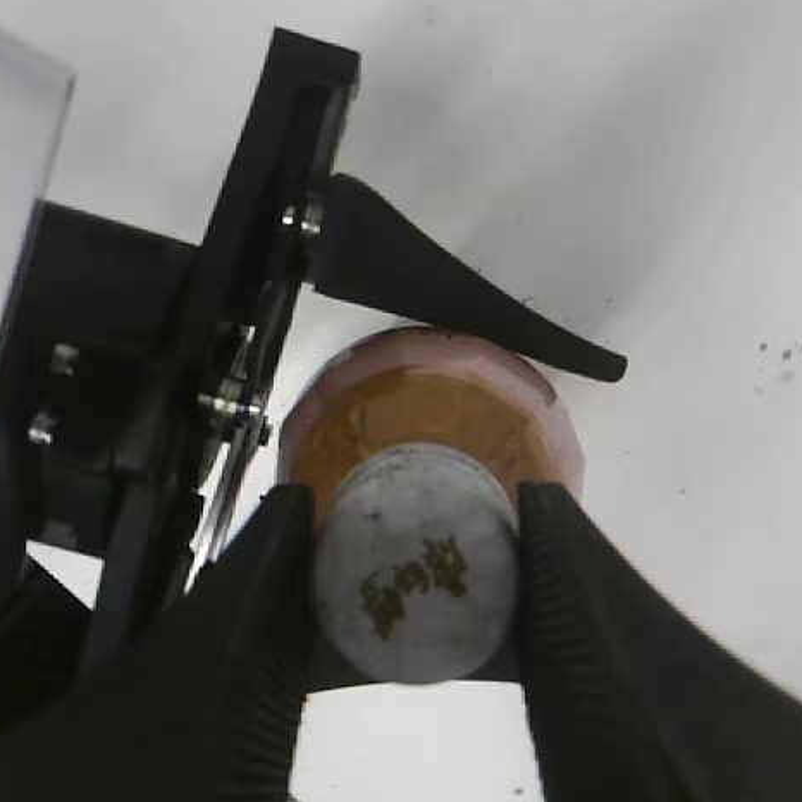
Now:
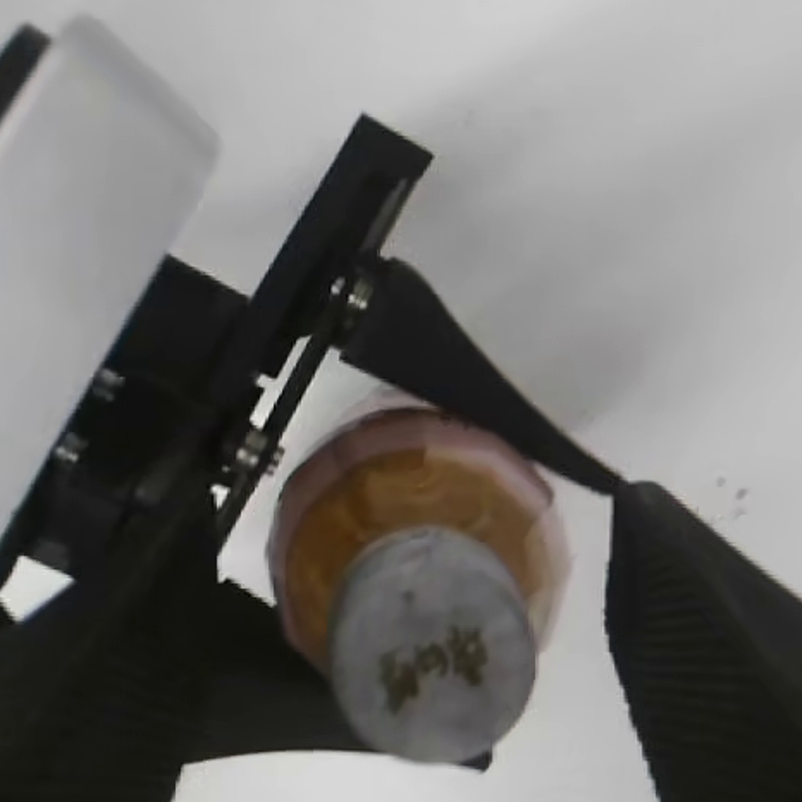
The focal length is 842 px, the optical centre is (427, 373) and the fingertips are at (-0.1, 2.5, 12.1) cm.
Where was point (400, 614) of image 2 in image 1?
[371, 538]
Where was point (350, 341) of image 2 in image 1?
[310, 270]
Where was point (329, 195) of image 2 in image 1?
[263, 117]
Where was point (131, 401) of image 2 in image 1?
[90, 372]
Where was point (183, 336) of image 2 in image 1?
[135, 298]
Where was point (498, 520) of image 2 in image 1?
[488, 424]
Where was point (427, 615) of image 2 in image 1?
[398, 533]
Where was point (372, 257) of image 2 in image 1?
[323, 177]
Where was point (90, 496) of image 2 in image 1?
[73, 472]
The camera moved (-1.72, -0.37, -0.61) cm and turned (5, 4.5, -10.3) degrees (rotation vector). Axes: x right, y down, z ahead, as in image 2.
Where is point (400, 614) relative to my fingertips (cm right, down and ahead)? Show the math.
Same point in image 1: (371, 538)
Lens distortion: small
With the camera's turn undone = (371, 538) rotated by (-5, -4.5, 10.3) degrees = (266, 598)
Shift in x = 266 - 400 = -134 px
Pixels from centre = 266 - 427 = -161 px
Depth = (focal length · move right - pixels from centre · move ahead) / shift = (842 · (-1.72) - (-161) · (-0.61)) / (-134) = (-1448.24 - 98.21) / (-134) = -1546.45 / (-134) = 11.5 cm
Right of the camera = (x - centre x) · depth / focal length = (400 - 427) · 11.5 / 842 = -0.4 cm
Down from the camera = (y - centre y) · depth / focal length = (614 - 373) · 11.5 / 842 = 3.3 cm
Offset = (right, down, depth) - fingertips = (-0.4, 3.3, 11.5) - (-0.1, 2.5, 12.1) = (-0.3, 0.8, -0.6) cm
Would the fingertips close on that exact spot? yes
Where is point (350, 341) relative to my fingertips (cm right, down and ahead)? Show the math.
Same point in image 1: (310, 270)
Lens distortion: small
With the camera's turn undone = (310, 270) rotated by (-5, -4.5, 10.3) degrees = (257, 317)
Shift in x = 257 - 350 = -93 px
Pixels from centre = 257 - 427 = -170 px
Depth = (focal length · move right - pixels from centre · move ahead) / shift = (842 · (-1.72) - (-170) · (-0.61)) / (-93) = (-1448.24 - 103.7) / (-93) = -1551.94 / (-93) = 16.7 cm
Right of the camera = (x - centre x) · depth / focal length = (350 - 427) · 16.7 / 842 = -1.5 cm
Down from the camera = (y - centre y) · depth / focal length = (341 - 373) · 16.7 / 842 = -0.6 cm
Offset = (right, down, depth) - fingertips = (-1.5, -0.6, 16.7) - (-0.1, 2.5, 12.1) = (-1.4, -3.1, 4.6) cm
Would the fingertips close on that exact spot? no
